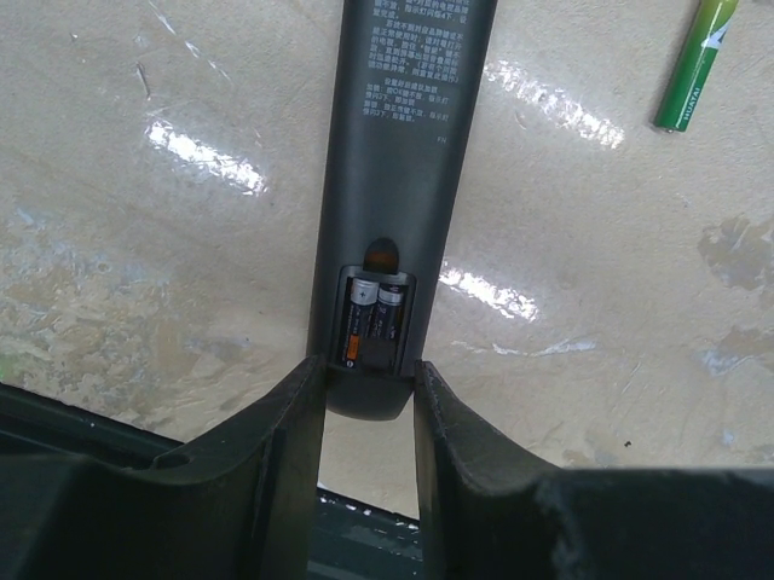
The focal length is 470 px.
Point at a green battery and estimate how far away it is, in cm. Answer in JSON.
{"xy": [694, 54], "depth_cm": 15.5}
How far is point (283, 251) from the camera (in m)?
0.183
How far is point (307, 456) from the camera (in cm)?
12.3
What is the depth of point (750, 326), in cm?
20.5
